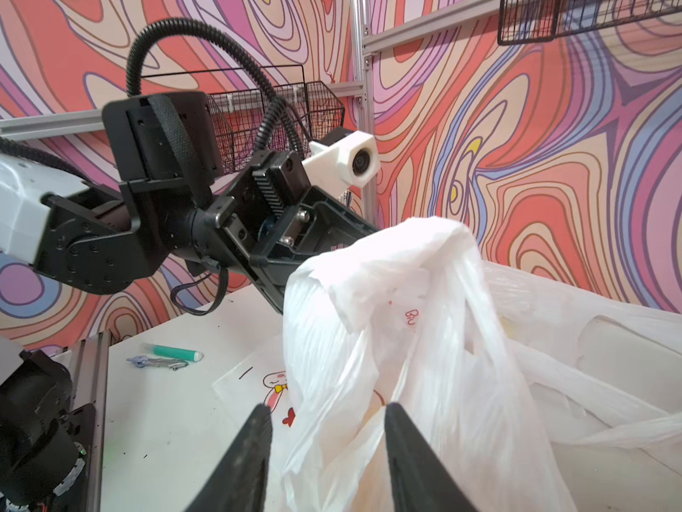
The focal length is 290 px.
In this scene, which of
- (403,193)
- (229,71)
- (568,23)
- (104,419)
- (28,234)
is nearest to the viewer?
(28,234)

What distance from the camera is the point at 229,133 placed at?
0.589 meters

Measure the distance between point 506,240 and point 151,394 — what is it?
0.709 metres

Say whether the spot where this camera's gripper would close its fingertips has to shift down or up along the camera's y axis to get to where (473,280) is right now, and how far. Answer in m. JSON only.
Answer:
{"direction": "up", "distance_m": 0.041}

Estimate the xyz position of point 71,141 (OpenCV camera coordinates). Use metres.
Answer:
(-0.467, -0.186, 0.471)

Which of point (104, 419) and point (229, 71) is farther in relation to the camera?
point (229, 71)

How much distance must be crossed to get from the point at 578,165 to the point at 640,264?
6.78 inches

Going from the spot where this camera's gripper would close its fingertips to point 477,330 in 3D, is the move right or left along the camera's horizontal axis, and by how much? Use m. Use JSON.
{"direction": "right", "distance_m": 0.064}

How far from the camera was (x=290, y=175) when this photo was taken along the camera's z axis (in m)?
0.186

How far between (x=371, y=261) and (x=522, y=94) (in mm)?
585

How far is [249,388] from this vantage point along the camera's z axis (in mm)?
415

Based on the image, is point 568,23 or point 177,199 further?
point 568,23

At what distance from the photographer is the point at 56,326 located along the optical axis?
52.6 centimetres

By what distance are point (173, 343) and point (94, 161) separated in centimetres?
34.0

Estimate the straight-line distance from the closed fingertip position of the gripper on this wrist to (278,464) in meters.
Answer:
0.289

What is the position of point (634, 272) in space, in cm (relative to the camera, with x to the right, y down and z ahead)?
(47.0, 2.4, 48.5)

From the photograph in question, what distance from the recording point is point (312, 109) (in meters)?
0.694

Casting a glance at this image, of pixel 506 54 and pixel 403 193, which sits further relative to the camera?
pixel 403 193

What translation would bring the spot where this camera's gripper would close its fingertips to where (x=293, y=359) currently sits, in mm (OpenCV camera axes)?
(-19, -5, 39)

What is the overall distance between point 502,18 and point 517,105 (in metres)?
0.222

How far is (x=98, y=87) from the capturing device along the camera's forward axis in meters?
0.475

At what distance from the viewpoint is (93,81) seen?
469 mm

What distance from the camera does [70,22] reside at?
0.436 metres

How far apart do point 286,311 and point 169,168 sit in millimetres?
142

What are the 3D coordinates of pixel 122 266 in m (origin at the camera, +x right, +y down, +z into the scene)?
(-0.165, 0.007, 0.208)

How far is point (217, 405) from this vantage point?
0.395 meters

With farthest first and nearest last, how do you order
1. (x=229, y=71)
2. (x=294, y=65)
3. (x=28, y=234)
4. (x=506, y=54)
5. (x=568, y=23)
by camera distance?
(x=294, y=65), (x=229, y=71), (x=506, y=54), (x=568, y=23), (x=28, y=234)
